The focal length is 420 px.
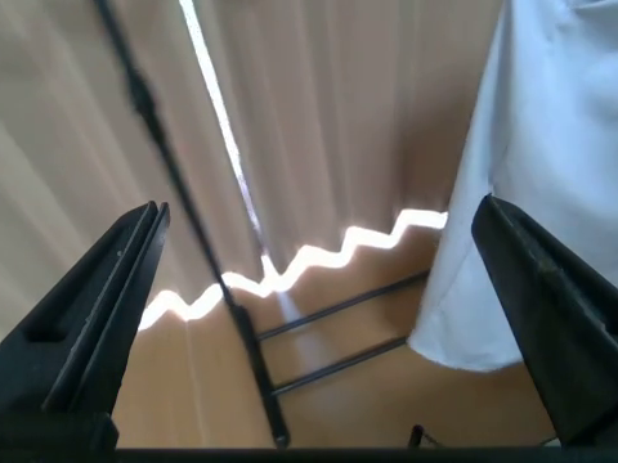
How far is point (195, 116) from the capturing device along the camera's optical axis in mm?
817

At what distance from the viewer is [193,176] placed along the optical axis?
932mm

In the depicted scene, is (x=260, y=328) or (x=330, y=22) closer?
(x=330, y=22)

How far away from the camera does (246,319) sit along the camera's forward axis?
1.135m

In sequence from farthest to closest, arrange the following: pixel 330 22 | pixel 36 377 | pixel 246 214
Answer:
pixel 246 214 → pixel 330 22 → pixel 36 377

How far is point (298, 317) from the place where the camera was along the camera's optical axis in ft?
3.720

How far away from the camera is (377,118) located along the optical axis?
0.967 m

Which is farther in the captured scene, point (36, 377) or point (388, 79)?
point (388, 79)

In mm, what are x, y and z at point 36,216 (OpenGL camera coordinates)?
(-588, 32, -866)

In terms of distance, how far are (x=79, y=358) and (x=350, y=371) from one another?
983mm

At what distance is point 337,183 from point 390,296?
1.104 ft

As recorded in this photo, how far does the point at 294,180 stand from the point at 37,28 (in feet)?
1.912

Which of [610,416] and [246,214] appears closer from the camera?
[610,416]

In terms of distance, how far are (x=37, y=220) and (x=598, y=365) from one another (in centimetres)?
102.0

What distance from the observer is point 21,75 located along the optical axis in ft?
2.208

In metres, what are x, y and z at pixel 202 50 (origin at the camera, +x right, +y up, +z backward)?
(-0.188, 0.318, -0.721)

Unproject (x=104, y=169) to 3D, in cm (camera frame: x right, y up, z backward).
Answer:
(-42.5, 13.1, -84.5)

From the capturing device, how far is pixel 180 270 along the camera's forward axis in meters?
1.085

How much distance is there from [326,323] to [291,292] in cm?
14.2

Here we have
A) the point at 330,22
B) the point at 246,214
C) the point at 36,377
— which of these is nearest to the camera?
the point at 36,377

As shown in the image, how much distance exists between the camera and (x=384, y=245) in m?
1.249

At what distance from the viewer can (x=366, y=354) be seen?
3.383 feet

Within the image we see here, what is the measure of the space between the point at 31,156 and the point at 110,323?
826 mm
